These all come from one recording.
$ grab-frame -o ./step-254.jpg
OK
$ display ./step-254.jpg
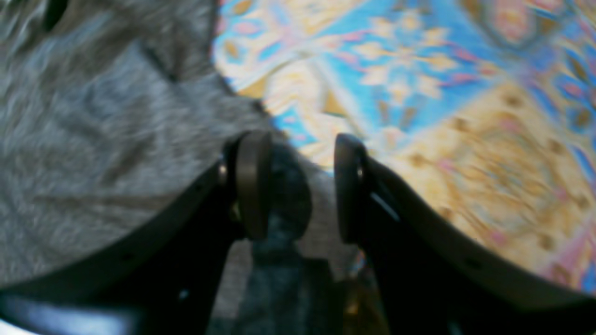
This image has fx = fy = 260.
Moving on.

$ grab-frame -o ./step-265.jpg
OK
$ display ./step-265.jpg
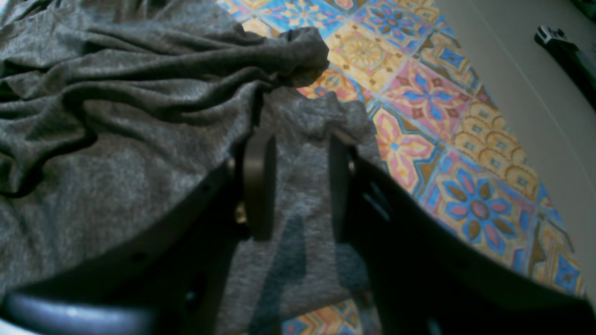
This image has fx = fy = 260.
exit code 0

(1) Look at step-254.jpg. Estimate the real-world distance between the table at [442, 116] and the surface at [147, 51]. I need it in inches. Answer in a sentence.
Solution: The vector from the table at [442, 116] to the surface at [147, 51] has a length of 7.4 inches.
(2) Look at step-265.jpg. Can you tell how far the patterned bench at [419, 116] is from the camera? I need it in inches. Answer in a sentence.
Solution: By my estimate, the patterned bench at [419, 116] is 10.6 inches from the camera.
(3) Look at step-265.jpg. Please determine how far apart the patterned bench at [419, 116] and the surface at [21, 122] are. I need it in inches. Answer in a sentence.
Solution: The vector from the patterned bench at [419, 116] to the surface at [21, 122] has a length of 13.2 inches.
